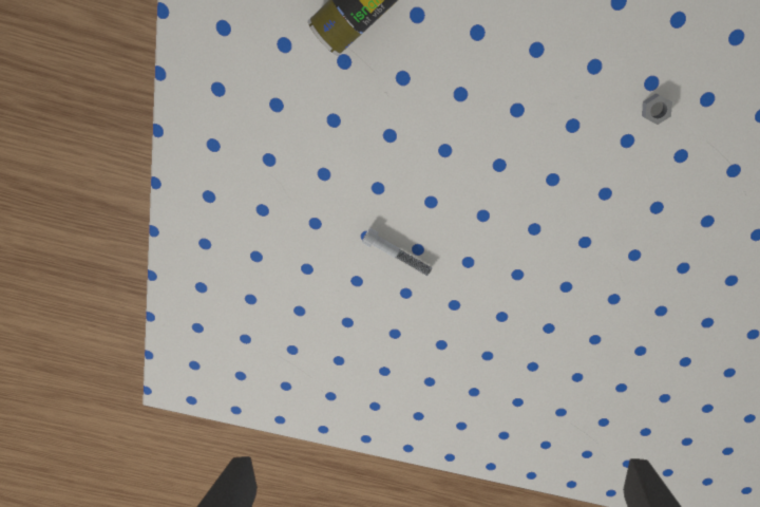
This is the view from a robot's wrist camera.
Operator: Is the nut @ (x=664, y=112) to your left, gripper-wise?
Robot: No
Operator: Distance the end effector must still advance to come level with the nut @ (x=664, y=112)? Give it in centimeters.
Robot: 25.5 centimeters along the approach axis.
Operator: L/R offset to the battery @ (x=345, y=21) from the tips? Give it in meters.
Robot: 0.055 meters left or so.
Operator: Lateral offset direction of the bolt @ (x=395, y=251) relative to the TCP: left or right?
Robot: Going by the photo, left.
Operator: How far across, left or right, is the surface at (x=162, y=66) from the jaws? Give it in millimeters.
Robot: Close to 181 millimeters left.
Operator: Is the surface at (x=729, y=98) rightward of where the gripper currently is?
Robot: Yes
